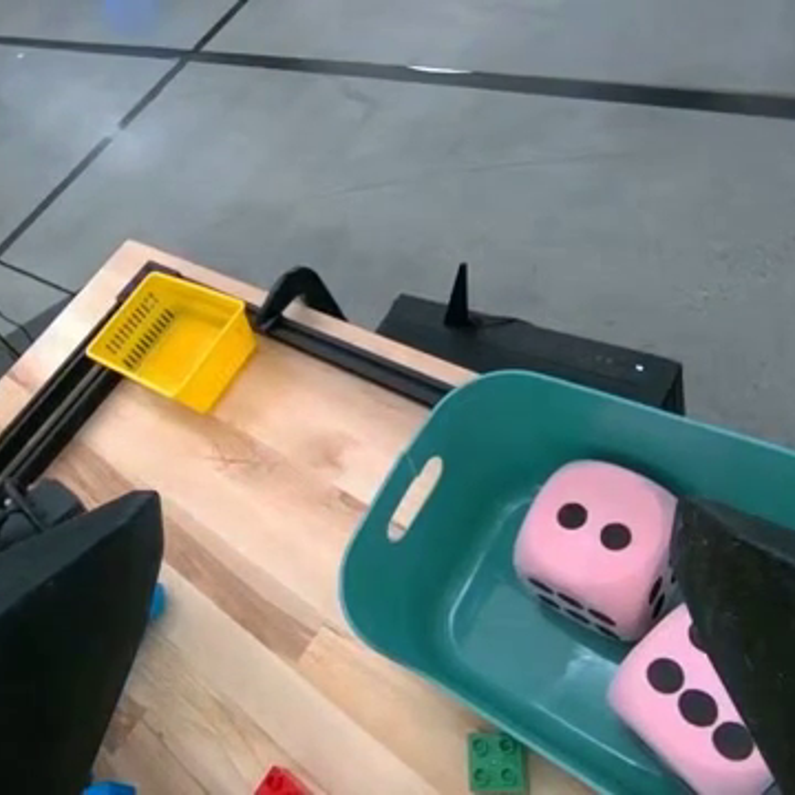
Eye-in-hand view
Turned upside down, would this picture show the green block located at (x=493, y=749) on the gripper's right?
Answer:
no
Which would a vertical shutter slit moving right-to-left across the frame expose first, the green block located at (x=493, y=749) or the pink die located at (x=670, y=698)?
Answer:
the pink die
